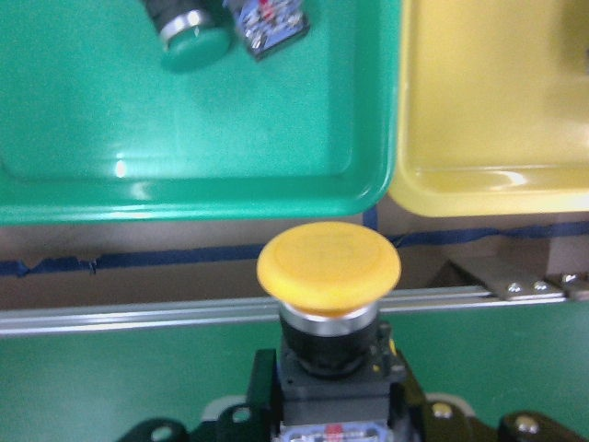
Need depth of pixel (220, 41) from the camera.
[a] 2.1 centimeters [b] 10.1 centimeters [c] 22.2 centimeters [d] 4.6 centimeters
c
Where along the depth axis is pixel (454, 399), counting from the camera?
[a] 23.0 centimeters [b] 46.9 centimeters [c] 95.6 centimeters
a
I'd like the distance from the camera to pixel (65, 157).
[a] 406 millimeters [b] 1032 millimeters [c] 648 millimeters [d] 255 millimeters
d
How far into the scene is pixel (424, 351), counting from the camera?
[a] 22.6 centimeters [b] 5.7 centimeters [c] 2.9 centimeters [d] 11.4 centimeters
a
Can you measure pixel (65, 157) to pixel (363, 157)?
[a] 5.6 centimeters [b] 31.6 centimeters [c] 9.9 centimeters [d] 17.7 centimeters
d
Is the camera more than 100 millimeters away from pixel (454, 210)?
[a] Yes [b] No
a
